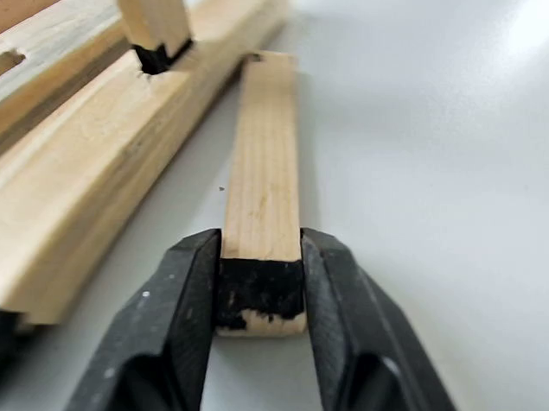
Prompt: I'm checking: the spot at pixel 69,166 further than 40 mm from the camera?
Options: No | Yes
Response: Yes

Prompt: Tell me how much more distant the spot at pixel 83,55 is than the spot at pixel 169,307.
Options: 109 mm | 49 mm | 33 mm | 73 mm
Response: 73 mm

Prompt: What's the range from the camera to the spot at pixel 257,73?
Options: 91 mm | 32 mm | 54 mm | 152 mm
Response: 152 mm

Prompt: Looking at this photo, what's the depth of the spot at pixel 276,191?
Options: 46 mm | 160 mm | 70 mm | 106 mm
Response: 106 mm

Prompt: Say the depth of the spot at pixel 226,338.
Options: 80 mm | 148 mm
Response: 80 mm

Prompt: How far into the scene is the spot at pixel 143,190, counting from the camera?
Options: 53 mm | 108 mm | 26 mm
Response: 108 mm

